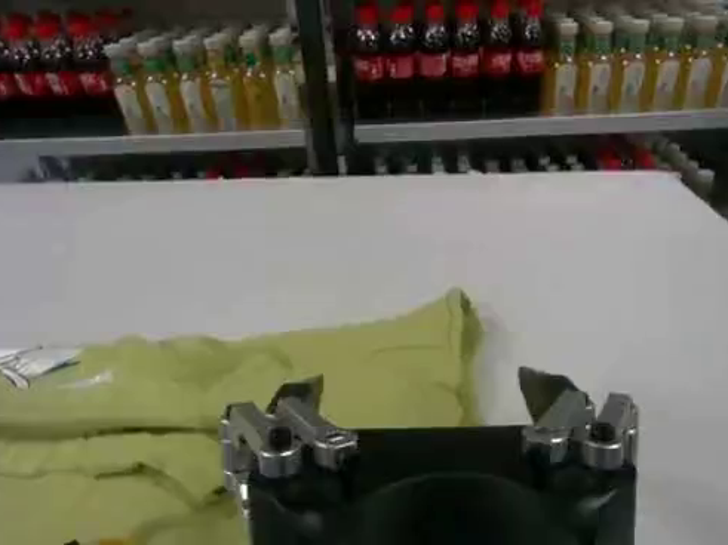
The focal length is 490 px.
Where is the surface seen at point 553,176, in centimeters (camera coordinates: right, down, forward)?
(24.6, -12.4, 61.5)

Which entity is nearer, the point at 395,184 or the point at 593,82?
the point at 395,184

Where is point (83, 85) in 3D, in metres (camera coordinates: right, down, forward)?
(-0.626, -0.421, 1.175)

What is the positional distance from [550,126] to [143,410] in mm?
1036

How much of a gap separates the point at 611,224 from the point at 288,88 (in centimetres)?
85.0

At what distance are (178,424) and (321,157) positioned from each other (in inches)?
33.32

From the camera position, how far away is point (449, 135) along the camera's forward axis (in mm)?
1131

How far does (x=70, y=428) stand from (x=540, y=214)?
459 mm

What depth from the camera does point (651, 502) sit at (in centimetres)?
23.1

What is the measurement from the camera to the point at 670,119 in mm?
1044

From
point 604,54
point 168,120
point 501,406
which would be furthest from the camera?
point 168,120

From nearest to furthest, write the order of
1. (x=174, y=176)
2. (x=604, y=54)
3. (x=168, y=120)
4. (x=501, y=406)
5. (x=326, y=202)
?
(x=501, y=406), (x=326, y=202), (x=604, y=54), (x=168, y=120), (x=174, y=176)

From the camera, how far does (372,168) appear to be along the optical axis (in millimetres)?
1289

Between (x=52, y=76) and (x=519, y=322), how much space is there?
1233 mm

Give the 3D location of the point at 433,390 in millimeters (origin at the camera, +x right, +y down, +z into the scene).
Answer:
(44, 74, 305)

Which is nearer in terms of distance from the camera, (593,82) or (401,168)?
(593,82)

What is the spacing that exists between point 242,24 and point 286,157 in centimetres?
34.0

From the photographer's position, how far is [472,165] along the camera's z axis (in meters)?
1.288

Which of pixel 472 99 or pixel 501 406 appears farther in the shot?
pixel 472 99

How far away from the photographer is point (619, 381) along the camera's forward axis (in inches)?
11.97

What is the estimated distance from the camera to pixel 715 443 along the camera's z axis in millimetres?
255

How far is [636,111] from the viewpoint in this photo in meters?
1.072

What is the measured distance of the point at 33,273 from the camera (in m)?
0.503
